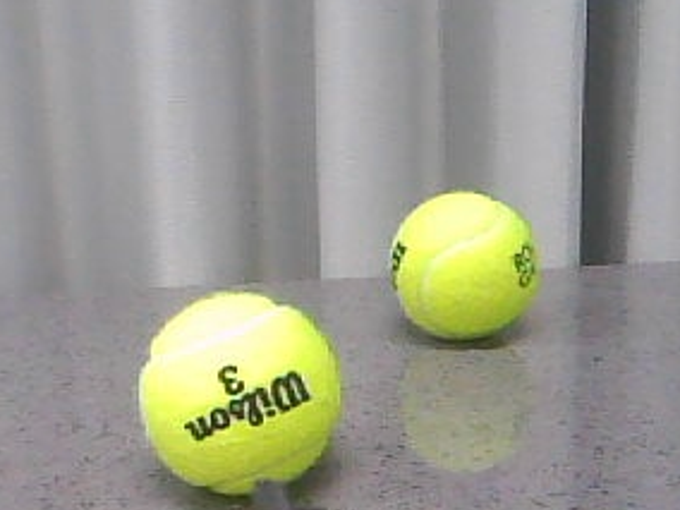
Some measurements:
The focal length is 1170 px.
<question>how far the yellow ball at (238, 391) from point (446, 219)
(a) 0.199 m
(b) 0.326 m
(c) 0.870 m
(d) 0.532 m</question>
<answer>a</answer>
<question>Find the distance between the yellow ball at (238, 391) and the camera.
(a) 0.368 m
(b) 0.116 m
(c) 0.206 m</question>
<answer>a</answer>
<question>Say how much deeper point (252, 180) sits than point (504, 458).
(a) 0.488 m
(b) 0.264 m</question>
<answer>b</answer>
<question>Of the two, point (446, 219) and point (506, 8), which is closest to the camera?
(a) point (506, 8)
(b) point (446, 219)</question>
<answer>b</answer>
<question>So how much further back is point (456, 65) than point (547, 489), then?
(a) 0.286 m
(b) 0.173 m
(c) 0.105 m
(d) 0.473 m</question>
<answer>a</answer>
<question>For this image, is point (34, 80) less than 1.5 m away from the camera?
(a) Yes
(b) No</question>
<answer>a</answer>
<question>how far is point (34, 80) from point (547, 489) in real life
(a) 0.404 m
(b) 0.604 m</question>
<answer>a</answer>
